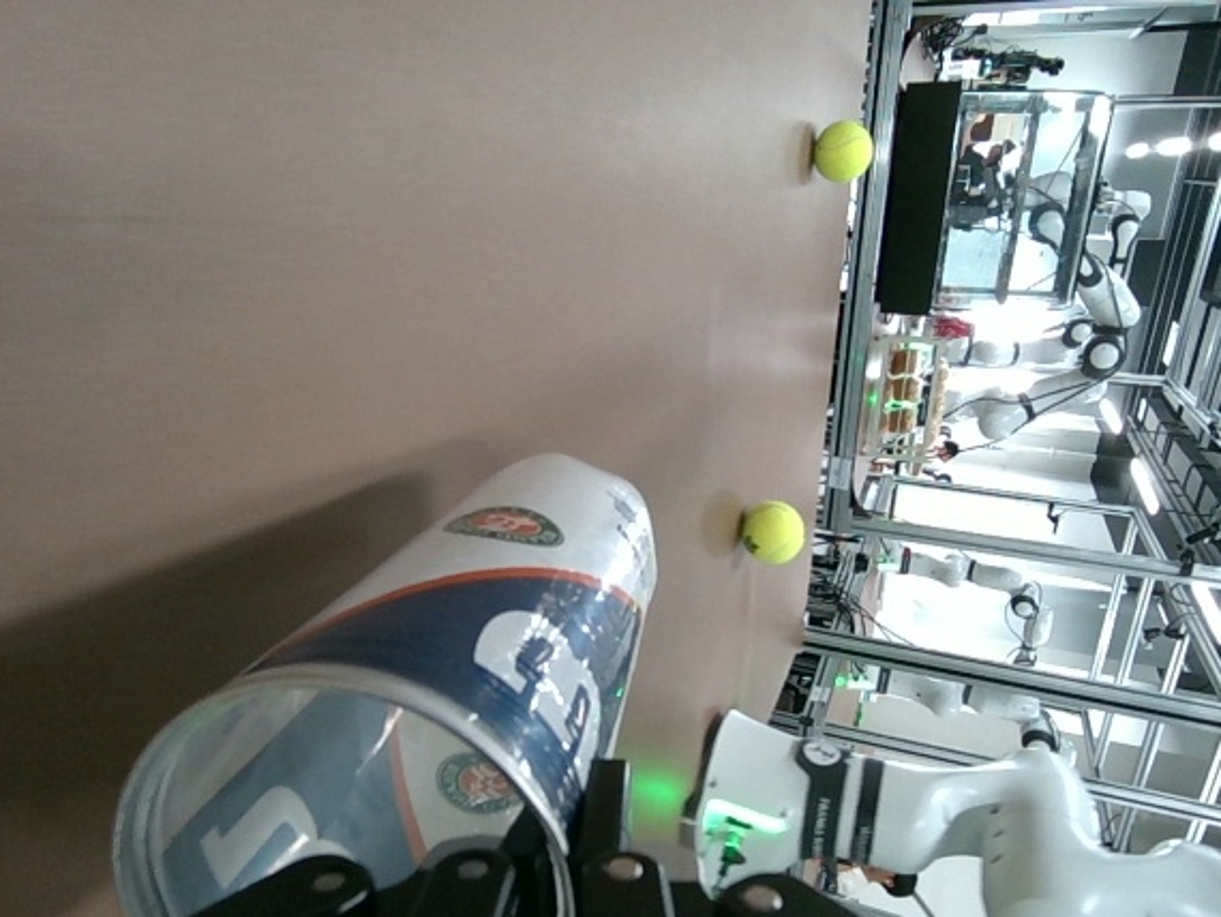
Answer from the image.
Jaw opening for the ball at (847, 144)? roughly 2.4 inches
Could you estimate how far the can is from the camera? Approximately 4.9 inches.
